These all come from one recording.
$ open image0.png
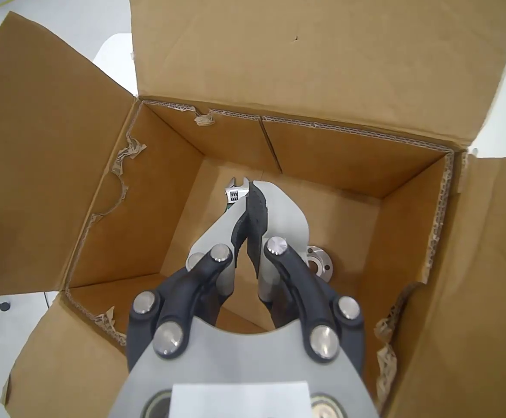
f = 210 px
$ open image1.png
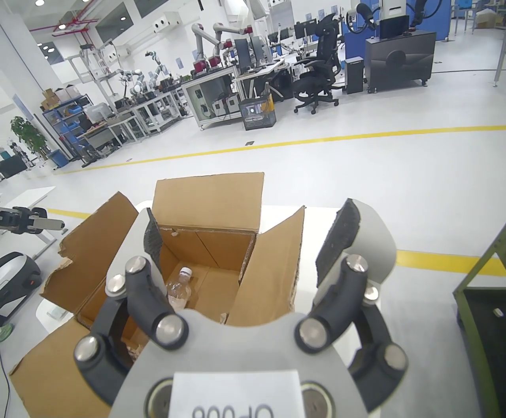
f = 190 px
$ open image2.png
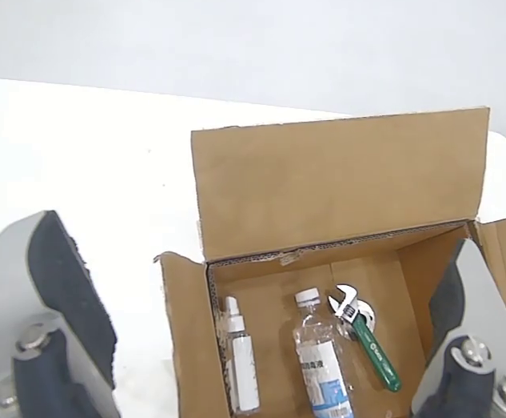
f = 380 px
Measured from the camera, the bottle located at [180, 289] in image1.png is 0.473 meters away.
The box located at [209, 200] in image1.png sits 0.419 meters from the camera.
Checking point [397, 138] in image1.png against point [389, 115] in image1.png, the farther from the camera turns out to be point [389, 115] in image1.png.
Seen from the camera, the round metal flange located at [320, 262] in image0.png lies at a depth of 0.269 meters.
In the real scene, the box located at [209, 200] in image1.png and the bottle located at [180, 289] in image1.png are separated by 0.242 meters, point to point.
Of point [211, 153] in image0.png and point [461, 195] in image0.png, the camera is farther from point [211, 153] in image0.png.
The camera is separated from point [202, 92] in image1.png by 3.381 meters.
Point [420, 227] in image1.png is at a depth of 1.059 meters.
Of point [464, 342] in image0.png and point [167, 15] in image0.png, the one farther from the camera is point [167, 15] in image0.png.
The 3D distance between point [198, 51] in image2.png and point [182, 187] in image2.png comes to 0.942 meters.
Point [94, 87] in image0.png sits 0.184 meters from the camera.
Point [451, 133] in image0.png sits 0.120 meters from the camera.
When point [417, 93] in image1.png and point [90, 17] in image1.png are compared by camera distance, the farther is point [90, 17] in image1.png.
